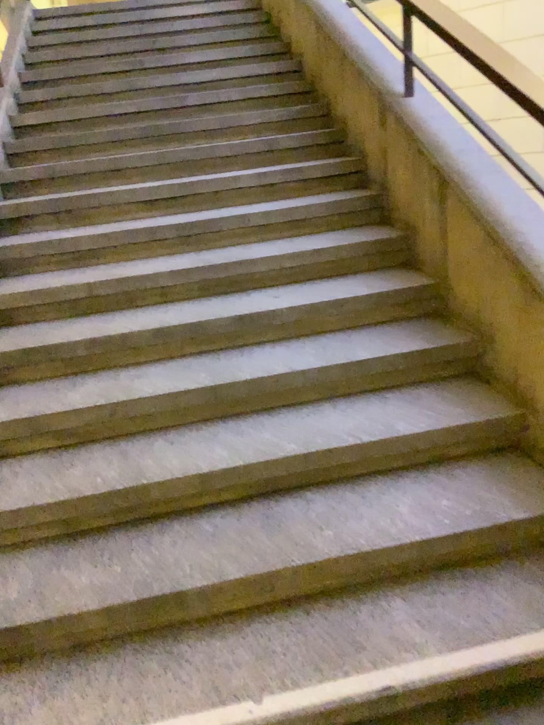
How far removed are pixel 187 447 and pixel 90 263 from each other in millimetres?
1211

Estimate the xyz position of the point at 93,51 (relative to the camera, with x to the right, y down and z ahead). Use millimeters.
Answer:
(-1351, -2315, 4574)

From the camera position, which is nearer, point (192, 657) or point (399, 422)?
point (192, 657)

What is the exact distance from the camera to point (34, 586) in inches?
66.3

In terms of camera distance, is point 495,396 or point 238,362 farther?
point 238,362

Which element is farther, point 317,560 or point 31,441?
point 31,441

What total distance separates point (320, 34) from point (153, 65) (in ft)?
4.55

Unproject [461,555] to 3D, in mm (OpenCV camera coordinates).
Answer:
(573, 601, 1799)

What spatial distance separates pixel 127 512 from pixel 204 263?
1.23 m

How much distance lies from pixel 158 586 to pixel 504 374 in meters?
1.34

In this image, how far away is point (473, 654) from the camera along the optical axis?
1489mm

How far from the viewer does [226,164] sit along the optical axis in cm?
336

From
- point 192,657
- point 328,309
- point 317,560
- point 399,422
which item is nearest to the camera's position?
point 192,657

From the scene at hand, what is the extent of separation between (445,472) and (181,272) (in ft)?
4.68

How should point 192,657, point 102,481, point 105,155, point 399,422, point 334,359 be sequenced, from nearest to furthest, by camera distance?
point 192,657
point 102,481
point 399,422
point 334,359
point 105,155

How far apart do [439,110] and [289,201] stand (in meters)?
0.86

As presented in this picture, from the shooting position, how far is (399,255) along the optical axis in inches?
107

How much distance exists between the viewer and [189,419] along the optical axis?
2.19 m

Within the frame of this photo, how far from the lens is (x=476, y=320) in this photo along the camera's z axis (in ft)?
7.36

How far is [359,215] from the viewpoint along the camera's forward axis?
3.03 meters

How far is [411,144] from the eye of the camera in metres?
2.54

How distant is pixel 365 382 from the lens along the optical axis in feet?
7.43

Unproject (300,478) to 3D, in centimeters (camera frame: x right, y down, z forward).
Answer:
(10, 42, 201)
